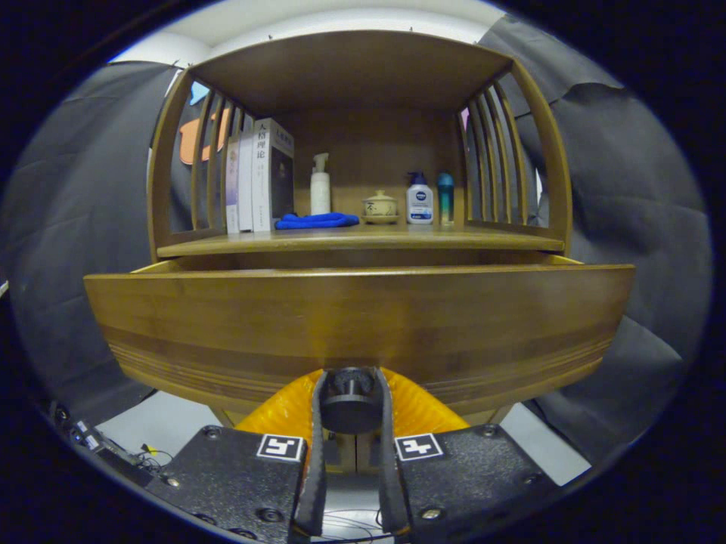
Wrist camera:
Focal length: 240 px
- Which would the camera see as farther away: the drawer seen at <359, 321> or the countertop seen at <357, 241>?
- The farther one is the countertop.
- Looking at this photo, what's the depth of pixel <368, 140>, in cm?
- 51.2 centimetres, roughly.
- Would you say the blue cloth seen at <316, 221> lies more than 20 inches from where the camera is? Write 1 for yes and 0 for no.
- 0
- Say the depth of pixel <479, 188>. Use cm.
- About 44.9 centimetres.
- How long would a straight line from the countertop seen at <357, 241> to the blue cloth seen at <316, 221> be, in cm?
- Straight line: 23.2 centimetres.
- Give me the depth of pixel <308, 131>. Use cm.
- The depth is 50.5 centimetres.
